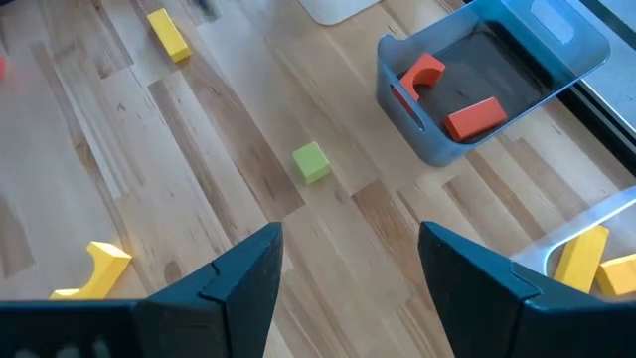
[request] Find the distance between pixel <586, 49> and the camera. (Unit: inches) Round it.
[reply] About 13 inches.
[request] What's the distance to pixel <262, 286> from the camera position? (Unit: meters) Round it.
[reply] About 0.08 meters.
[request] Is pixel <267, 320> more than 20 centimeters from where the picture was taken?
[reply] No.
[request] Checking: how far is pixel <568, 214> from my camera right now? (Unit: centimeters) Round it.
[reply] About 34 centimeters.
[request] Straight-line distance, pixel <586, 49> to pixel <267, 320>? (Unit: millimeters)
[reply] About 413 millimeters.
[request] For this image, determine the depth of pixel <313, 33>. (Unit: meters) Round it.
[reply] About 0.42 meters.
